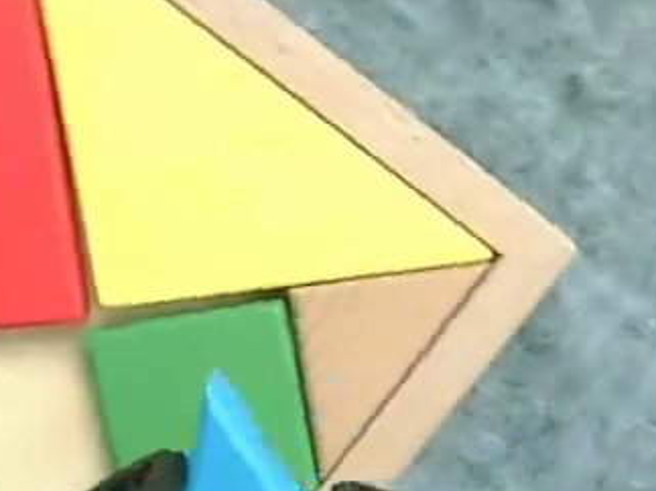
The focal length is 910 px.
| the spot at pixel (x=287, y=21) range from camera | 15.5 cm. |
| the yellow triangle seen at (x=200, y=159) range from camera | 15.4 cm. |
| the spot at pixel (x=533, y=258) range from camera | 16.0 cm. |
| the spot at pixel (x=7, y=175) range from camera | 15.3 cm. |
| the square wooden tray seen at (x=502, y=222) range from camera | 15.9 cm. |
